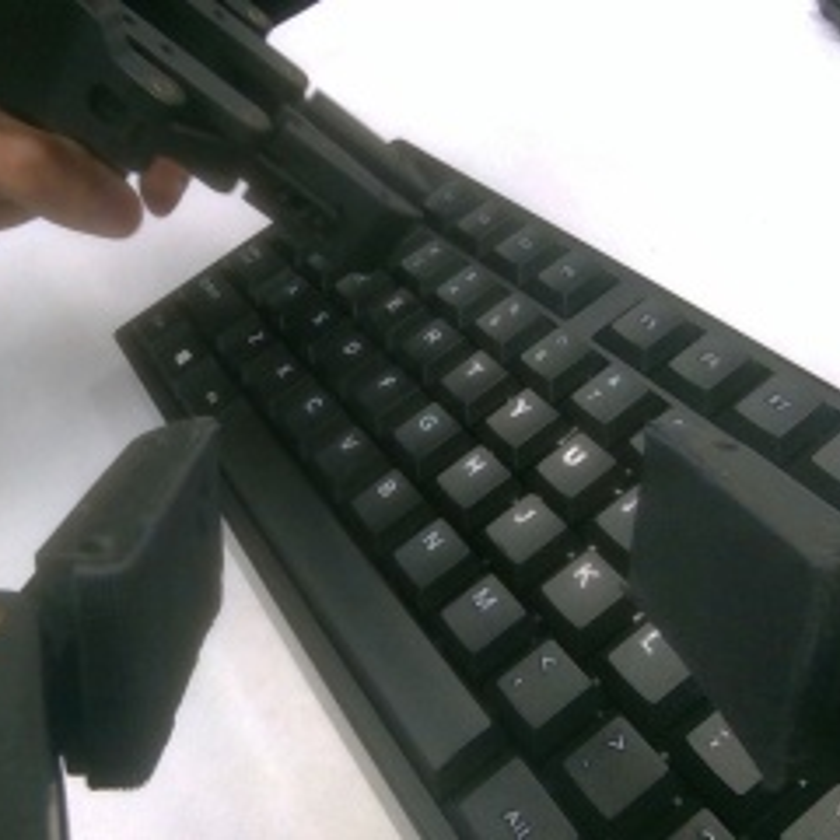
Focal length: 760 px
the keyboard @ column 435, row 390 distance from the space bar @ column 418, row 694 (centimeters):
8.0
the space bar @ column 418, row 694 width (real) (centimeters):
1.7
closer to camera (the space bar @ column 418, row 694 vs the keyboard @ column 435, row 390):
space bar
